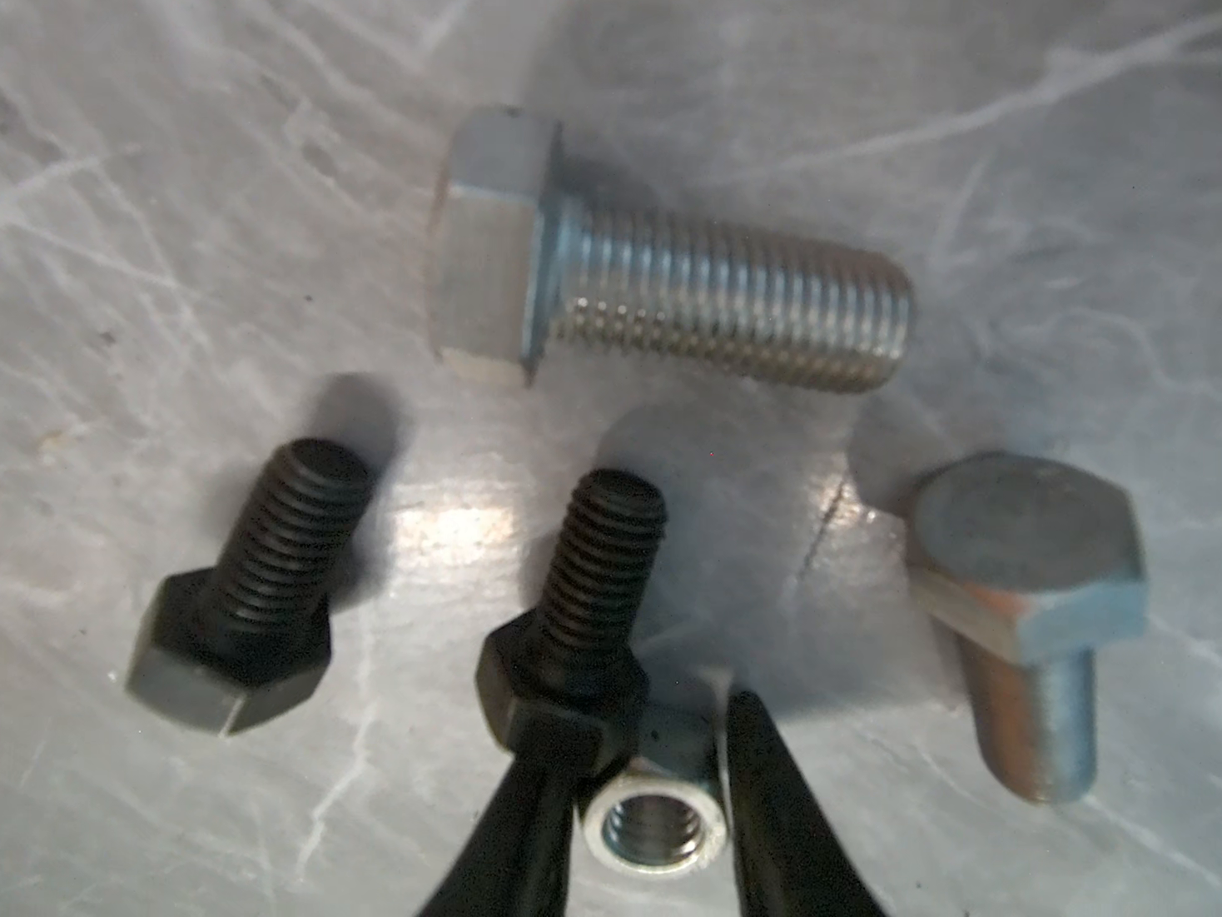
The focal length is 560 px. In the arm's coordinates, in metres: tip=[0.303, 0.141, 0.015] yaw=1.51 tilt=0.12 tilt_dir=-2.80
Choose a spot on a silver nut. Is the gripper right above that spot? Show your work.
Silver nut: at (654, 826)
Spot straight below the gripper: (646, 722)
Gap right in the image ≈ 0.002 m
Gap up in the image ≈ -0.013 m
Image right, in the arm's axes = (cos(yaw), sin(yaw)) = (cos(1.51), sin(1.51)) = (0.061, 0.998)
Image up, in the arm's axes = (-sin(yaw), cos(yaw)) = (-0.998, 0.061)
Move = gap right × image right + gap up × image up = 0.002 × (0.061, 0.998) + (-0.013) × (-0.998, 0.061) = (0.013, 0.001) m
Target = tip + move = (0.303, 0.141) + (0.013, 0.001) = (0.316, 0.142) m
Length of the move = √(0.013² + 0.001²) = 0.013 m
Lined up (within 0.02 m)? 0.013 < 0.02, so yes
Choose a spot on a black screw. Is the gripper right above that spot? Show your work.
Black screw: at (571, 610)
Spot straight below the gripper: (646, 722)
Gap right in the image ≈ -0.010 m
Gap up in the image ≈ 0.030 m
Image right, in the arm's axes = (cos(yaw), sin(yaw)) = (cos(1.51), sin(1.51)) = (0.061, 0.998)
Image up, in the arm's axes = (-sin(yaw), cos(yaw)) = (-0.998, 0.061)
Move = gap right × image right + gap up × image up = -0.010 × (0.061, 0.998) + 0.030 × (-0.998, 0.061) = (-0.031, -0.008) m
Target = tip + move = (0.303, 0.141) + (-0.031, -0.008) = (0.272, 0.133) m
Length of the move = √((-0.031)² + (-0.008)²) = 0.032 m
Lined up (within 0.02 m)? 0.032 ≥ 0.02, so no
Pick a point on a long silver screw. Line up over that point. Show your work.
Long silver screw: at (667, 264)
Spot straight below the gripper: (646, 722)
Gap right in the image ≈ 0.003 m
Gap up in the image ≈ 0.072 m
Image right, in the arm's axes = (cos(yaw), sin(yaw)) = (cos(1.51), sin(1.51)) = (0.061, 0.998)
Image up, in the arm's axes = (-sin(yaw), cos(yaw)) = (-0.998, 0.061)
Move = gap right × image right + gap up × image up = 0.003 × (0.061, 0.998) + 0.072 × (-0.998, 0.061) = (-0.072, 0.007) m
Target = tip + move = (0.303, 0.141) + (-0.072, 0.007) = (0.231, 0.148) m
Length of the move = √((-0.072)² + 0.007²) = 0.072 m
Already lined up (within 0.02 m)? 0.072 ≥ 0.02, so no
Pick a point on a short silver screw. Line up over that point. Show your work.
Short silver screw: at (1030, 610)
Spot straight below the gripper: (646, 722)
Gap right in the image ≈ 0.043 m
Gap up in the image ≈ 0.039 m
Image right, in the arm's axes = (cos(yaw), sin(yaw)) = (cos(1.51), sin(1.51)) = (0.061, 0.998)
Image up, in the arm's axes = (-sin(yaw), cos(yaw)) = (-0.998, 0.061)
Move = gap right × image right + gap up × image up = 0.043 × (0.061, 0.998) + 0.039 × (-0.998, 0.061) = (-0.036, 0.045) m
Target = tip + move = (0.303, 0.141) + (-0.036, 0.045) = (0.267, 0.186) m
Length of the move = √((-0.036)² + 0.045²) = 0.058 m
Already lined up (within 0.02 m)? 0.058 ≥ 0.02, so no
